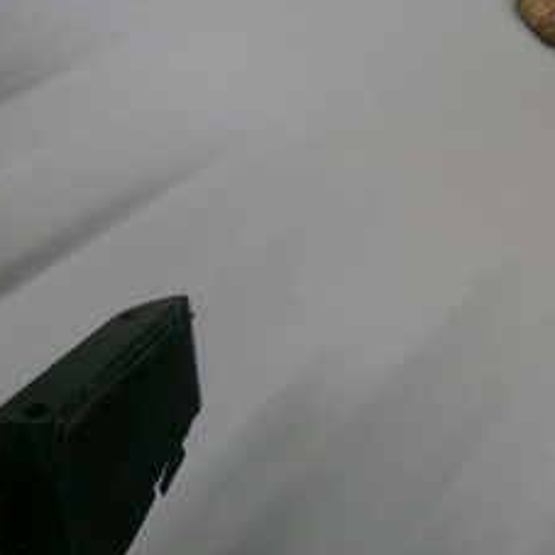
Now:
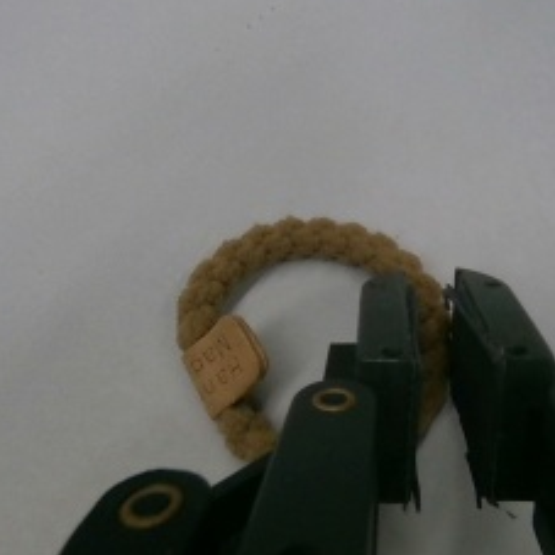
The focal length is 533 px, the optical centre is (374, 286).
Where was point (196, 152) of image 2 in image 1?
out of view
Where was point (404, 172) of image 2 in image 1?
out of view
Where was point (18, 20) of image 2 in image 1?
out of view
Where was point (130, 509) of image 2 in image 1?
on the gripper
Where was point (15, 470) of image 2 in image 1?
[445, 34]
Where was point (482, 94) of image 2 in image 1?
out of view
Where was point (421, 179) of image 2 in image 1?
out of view
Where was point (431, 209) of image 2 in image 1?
out of view
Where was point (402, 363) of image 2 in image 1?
on the gripper
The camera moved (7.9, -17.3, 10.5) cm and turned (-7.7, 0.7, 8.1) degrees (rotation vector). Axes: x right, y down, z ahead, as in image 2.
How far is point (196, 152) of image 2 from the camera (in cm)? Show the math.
In image 1: out of view, so can't triangulate
Estimated depth ~ 13.2 cm
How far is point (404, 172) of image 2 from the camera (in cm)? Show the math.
In image 1: out of view, so can't triangulate
Estimated depth ~ 13.1 cm
